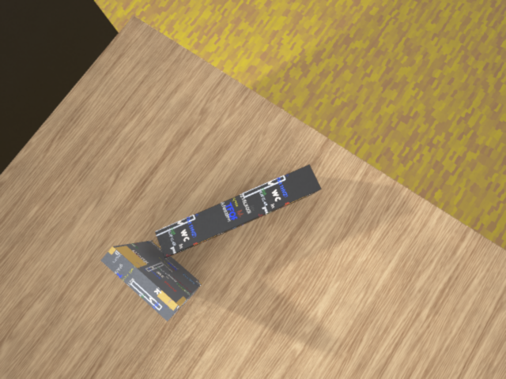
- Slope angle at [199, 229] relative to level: 0°
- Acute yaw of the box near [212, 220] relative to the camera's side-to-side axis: 24°
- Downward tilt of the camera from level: 82°
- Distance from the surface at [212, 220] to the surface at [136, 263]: 0.103 m
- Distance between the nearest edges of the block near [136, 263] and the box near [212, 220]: 0.016 m
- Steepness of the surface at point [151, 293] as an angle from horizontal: 0°
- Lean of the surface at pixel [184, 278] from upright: 0°
